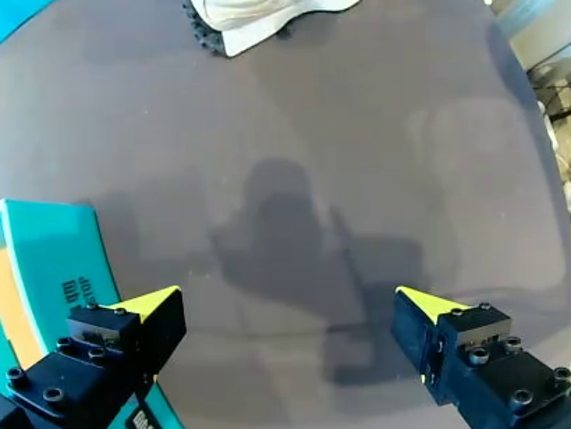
viewer distance to the spot at pixel [495, 224]: 30.7 centimetres.
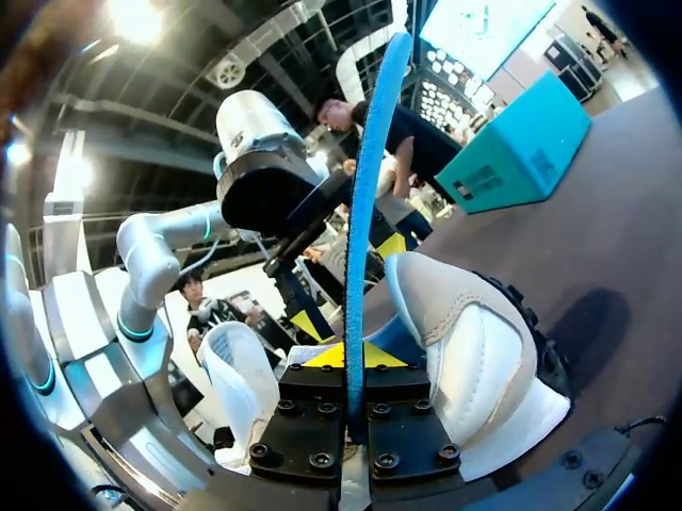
viewer distance to the spot at pixel [429, 382]: 7.2 centimetres.
